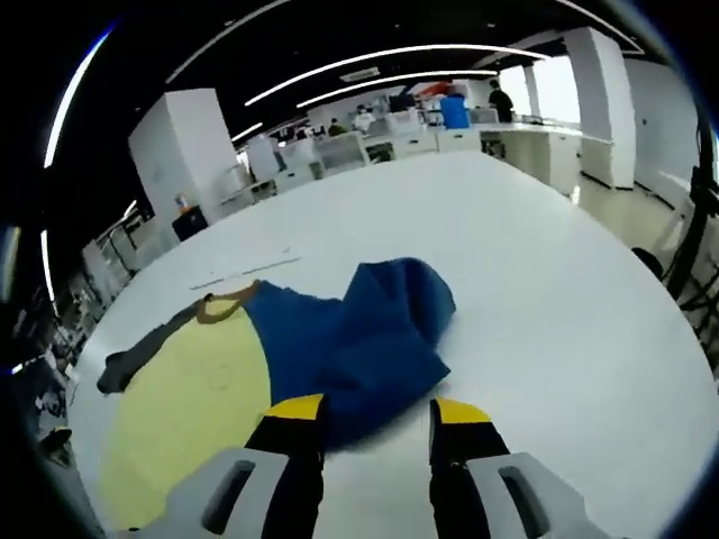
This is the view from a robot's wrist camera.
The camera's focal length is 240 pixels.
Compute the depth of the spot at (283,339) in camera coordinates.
0.211m.

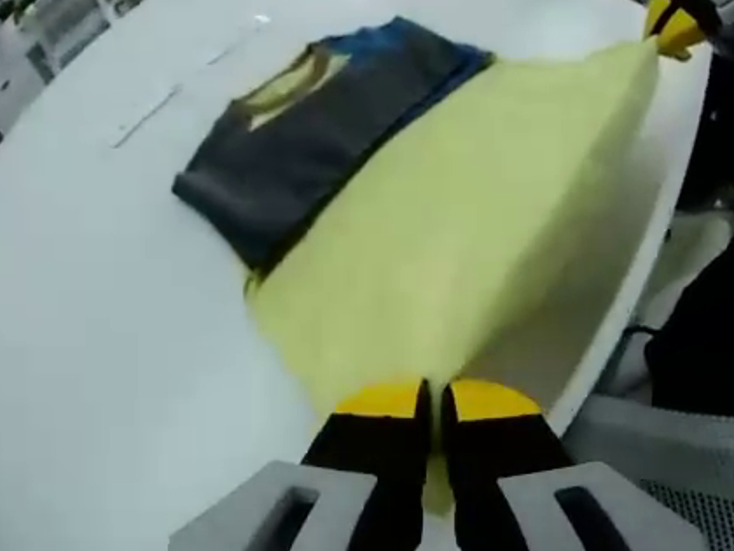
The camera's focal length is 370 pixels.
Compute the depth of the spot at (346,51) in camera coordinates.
0.374m.

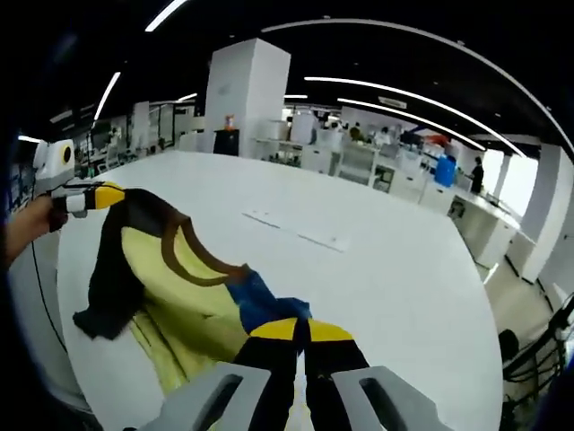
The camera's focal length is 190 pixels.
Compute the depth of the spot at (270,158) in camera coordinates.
2.879m.

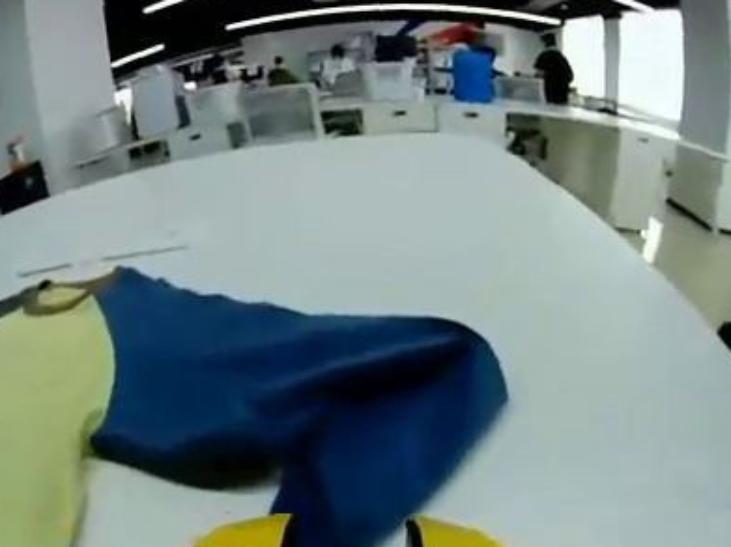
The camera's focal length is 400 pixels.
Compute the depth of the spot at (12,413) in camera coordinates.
0.169m.

